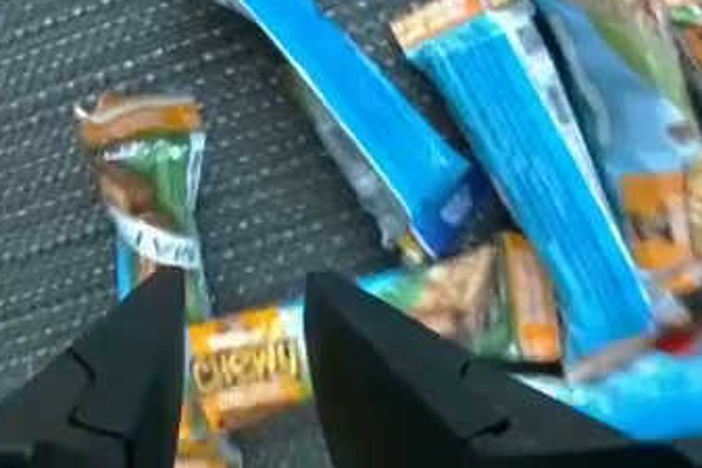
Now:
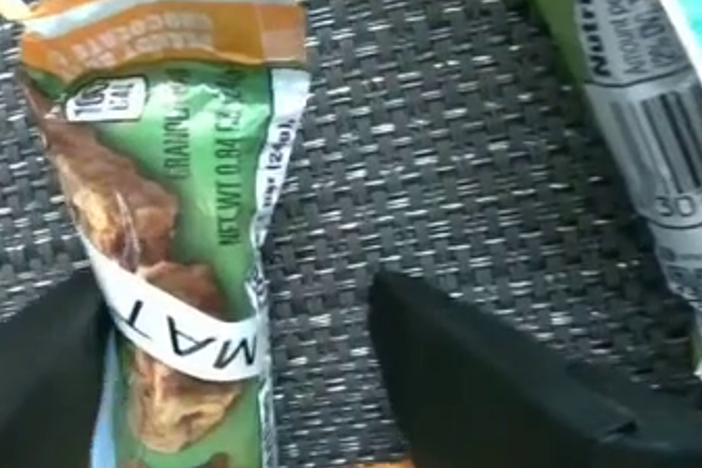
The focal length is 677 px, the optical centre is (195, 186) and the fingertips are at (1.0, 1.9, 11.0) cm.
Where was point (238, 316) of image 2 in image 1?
[183, 234]
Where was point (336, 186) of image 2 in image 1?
[227, 188]
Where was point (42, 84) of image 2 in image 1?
[92, 147]
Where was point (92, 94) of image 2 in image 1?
[115, 148]
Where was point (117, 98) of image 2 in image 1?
[125, 149]
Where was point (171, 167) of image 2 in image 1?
[150, 174]
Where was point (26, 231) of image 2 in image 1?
[80, 226]
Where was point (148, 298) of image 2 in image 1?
[144, 229]
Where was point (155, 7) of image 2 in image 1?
[139, 109]
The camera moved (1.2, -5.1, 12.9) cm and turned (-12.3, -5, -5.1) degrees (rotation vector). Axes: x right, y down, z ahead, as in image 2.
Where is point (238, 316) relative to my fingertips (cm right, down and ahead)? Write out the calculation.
In image 1: (183, 234)
Lens distortion: small
Without the rotation = (183, 234) rotated by (12.3, 5, 5.1) degrees = (245, 89)
Shift in y = 89 - 316 = -227 px
Pixels from centre = 89 - 186 = -97 px
Depth = (focal length * move down - pixels from centre * move ahead) / shift = (677 * (-5.1) - (-97) * 12.9) / (-227) = (-3452.7 - (-1251.3)) / (-227) = -2201.4 / (-227) = 9.7 cm
Right of the camera = (x - centre x) * depth / focal length = (238 - 195) * 9.7 / 677 = 0.6 cm
Down from the camera = (y - centre y) * depth / focal length = (316 - 186) * 9.7 / 677 = 1.9 cm
Offset = (right, down, depth) - fingertips = (0.6, 1.9, 9.7) - (1.0, 1.9, 11.0) = (-0.4, 0.0, -1.3) cm
Is that point where the fingertips would close? yes
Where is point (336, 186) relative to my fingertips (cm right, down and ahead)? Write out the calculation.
In image 1: (227, 188)
Lens distortion: small
Without the rotation = (227, 188) rotated by (12.3, 5, 5.1) degrees = (294, 46)
Shift in y = 46 - 186 = -140 px
Pixels from centre = 46 - 186 = -140 px
Depth = (focal length * move down - pixels from centre * move ahead) / shift = (677 * (-5.1) - (-140) * 12.9) / (-140) = (-3452.7 - (-1806)) / (-140) = -1646.7 / (-140) = 11.8 cm
Right of the camera = (x - centre x) * depth / focal length = (336 - 195) * 11.8 / 677 = 2.5 cm
Down from the camera = (y - centre y) * depth / focal length = (186 - 186) * 11.8 / 677 = 0.0 cm
Offset = (right, down, depth) - fingertips = (2.5, 0.0, 11.8) - (1.0, 1.9, 11.0) = (1.5, -1.9, 0.8) cm
Is that point where the fingertips would close? maybe
